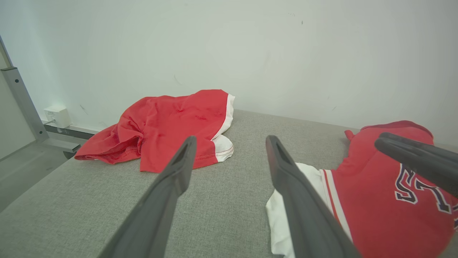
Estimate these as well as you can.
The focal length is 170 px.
Out of the garment seen at column 164, row 118 and the small white box, the one further from the camera is the small white box.
The real-world width of the small white box is close to 9.7 cm.
The direct distance between the small white box seen at column 56, row 112 and the garment seen at column 164, row 118 works out to 72.3 cm.
